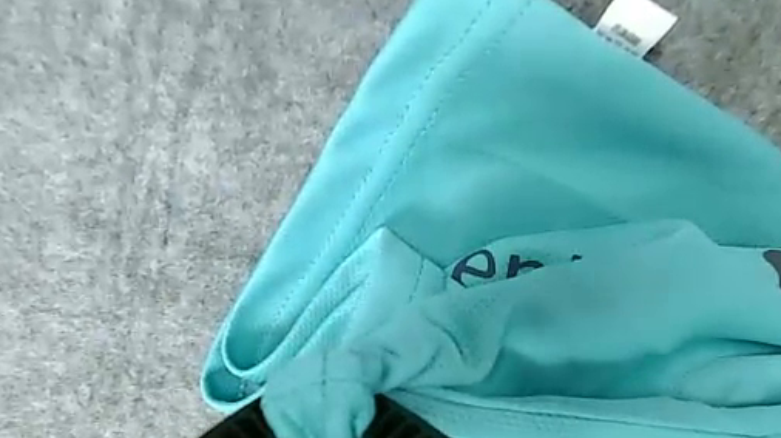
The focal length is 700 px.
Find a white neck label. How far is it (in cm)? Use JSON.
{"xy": [630, 23], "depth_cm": 14.4}
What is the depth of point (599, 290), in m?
0.157
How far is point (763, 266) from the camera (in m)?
0.163
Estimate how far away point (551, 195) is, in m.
0.169
